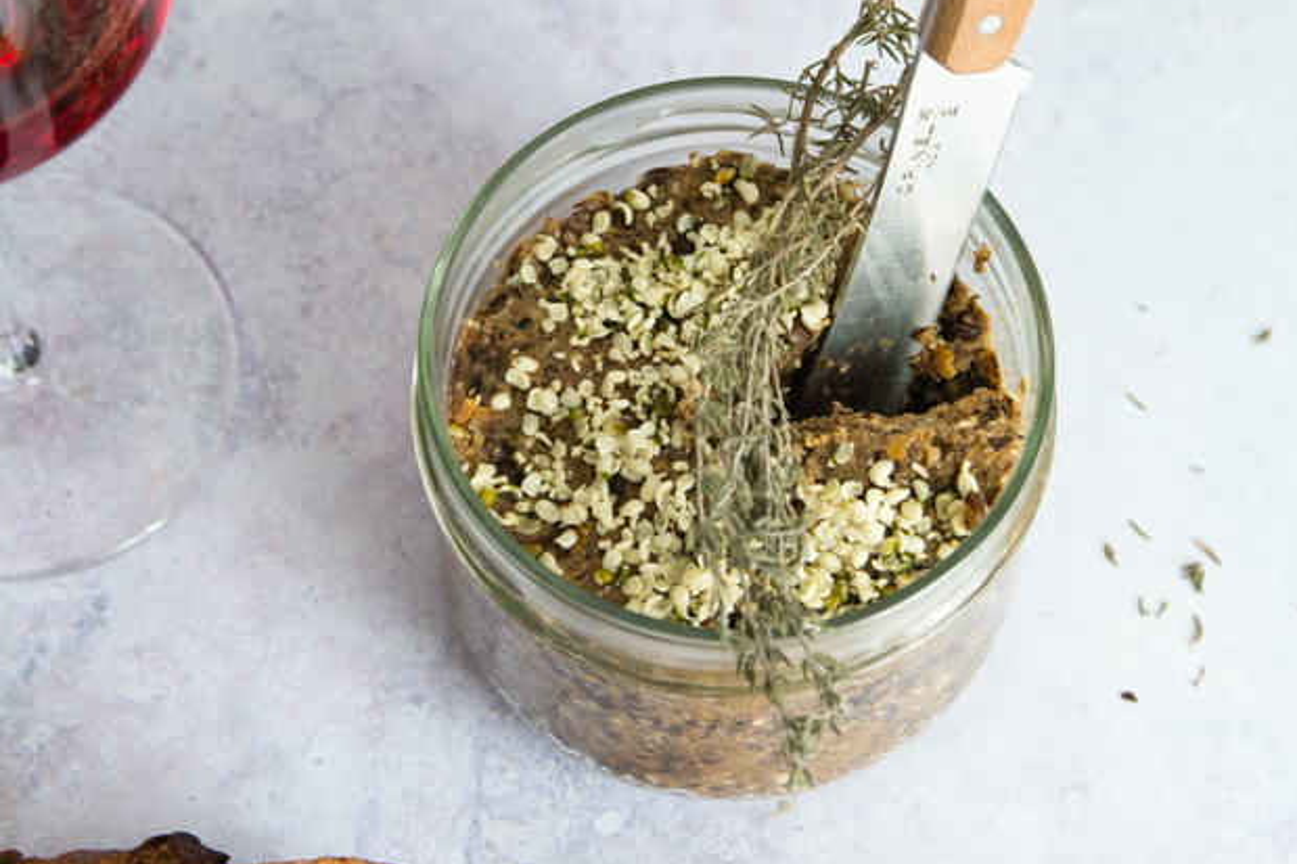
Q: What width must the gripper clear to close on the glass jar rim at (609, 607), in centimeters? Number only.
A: 10.7
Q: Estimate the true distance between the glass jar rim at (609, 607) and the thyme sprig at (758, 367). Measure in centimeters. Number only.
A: 4.7
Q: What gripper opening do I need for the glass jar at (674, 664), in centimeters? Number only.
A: 11.1
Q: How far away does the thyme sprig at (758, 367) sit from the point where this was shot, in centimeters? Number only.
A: 54.9
